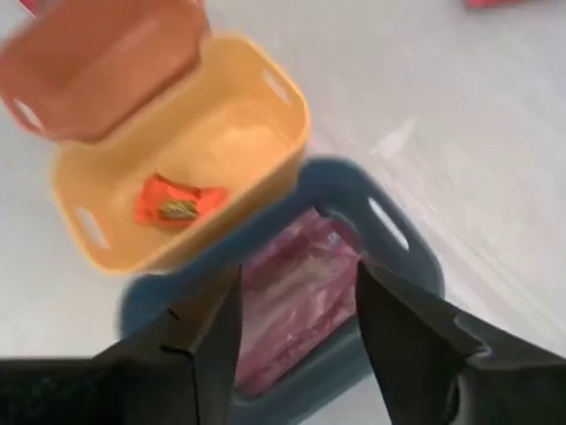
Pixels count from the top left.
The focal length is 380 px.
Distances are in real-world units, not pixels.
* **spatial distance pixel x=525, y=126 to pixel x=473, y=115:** 1.3 inches.
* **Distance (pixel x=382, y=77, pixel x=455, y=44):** 2.3 inches.
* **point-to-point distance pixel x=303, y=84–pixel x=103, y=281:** 8.3 inches.
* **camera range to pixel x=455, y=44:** 11.2 inches.
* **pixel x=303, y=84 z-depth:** 11.6 inches.
